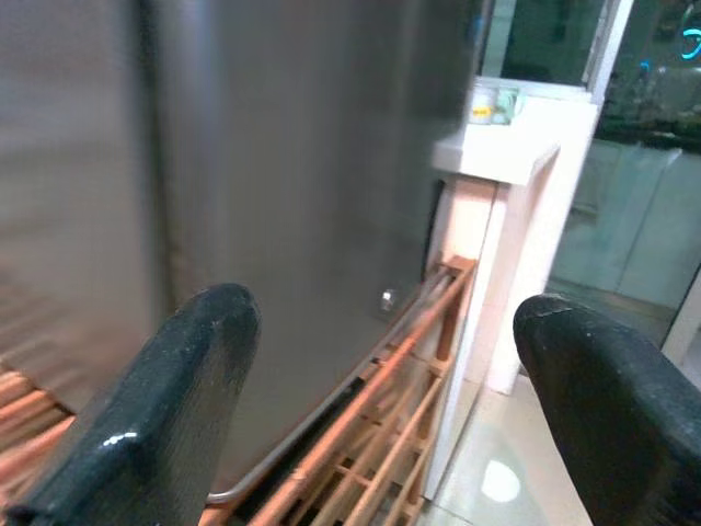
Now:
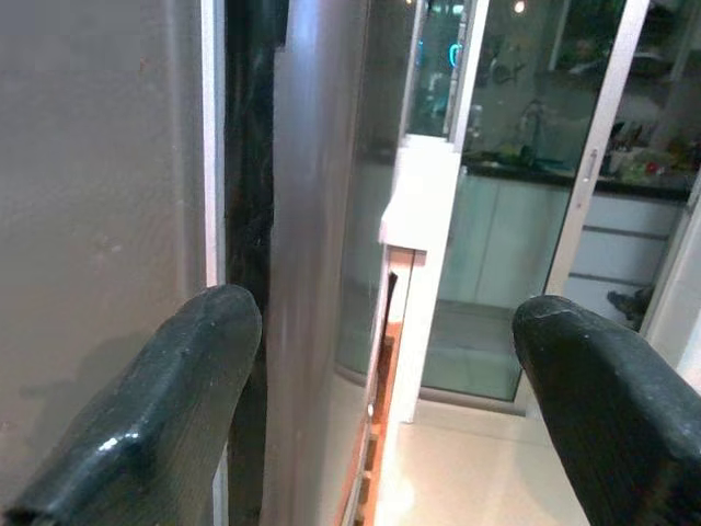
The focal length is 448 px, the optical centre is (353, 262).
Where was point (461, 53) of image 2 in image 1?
out of view
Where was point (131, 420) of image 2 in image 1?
on the gripper
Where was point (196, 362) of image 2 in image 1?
on the gripper
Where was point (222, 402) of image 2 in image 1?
on the gripper
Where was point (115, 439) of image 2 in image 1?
on the gripper
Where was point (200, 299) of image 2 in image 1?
on the gripper
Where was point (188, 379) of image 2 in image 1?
on the gripper
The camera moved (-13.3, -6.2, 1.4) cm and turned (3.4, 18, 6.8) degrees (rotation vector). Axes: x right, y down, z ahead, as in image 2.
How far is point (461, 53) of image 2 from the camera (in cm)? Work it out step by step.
Match in image 1: out of view, so can't triangulate
Depth ≈ 110.5 cm
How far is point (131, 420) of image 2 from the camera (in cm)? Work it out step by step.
Match in image 1: it moves with the camera, so can't triangulate
Depth ≈ 5.8 cm
